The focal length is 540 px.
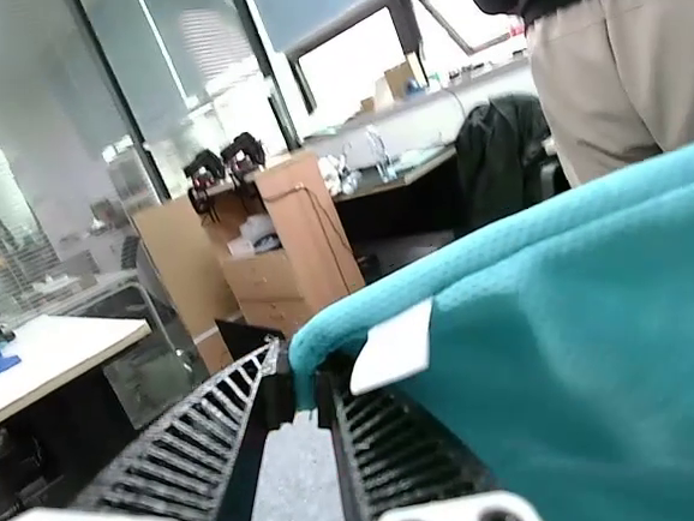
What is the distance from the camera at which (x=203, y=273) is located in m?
2.69

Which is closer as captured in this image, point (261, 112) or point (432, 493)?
point (432, 493)

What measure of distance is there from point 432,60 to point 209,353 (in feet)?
6.00

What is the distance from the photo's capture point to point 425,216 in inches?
104.47

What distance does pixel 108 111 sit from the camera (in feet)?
9.80

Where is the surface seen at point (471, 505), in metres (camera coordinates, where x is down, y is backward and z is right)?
(0.034, -0.076, 0.017)

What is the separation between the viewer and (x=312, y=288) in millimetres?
2174

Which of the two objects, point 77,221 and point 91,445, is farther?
point 77,221

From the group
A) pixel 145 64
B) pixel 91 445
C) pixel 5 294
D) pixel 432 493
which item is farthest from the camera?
pixel 145 64

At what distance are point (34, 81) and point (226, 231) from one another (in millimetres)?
1289

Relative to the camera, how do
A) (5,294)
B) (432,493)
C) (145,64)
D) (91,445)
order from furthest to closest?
(145,64), (5,294), (91,445), (432,493)

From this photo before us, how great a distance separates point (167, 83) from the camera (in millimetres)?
3240

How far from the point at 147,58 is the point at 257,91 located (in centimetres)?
71.8

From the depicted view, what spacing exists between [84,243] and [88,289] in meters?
0.24

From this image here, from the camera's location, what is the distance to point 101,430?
1.60 metres

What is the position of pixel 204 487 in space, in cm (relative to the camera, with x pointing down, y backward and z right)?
(3.5, -8.3, -2.2)

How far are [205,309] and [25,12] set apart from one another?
177.6cm

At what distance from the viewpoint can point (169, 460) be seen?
89 millimetres

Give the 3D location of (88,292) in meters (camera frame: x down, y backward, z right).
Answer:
(0.164, -2.768, -1.333)

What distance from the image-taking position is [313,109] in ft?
11.49

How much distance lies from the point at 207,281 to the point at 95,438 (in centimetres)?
118.9

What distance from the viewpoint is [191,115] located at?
330.3 centimetres

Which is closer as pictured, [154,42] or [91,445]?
[91,445]
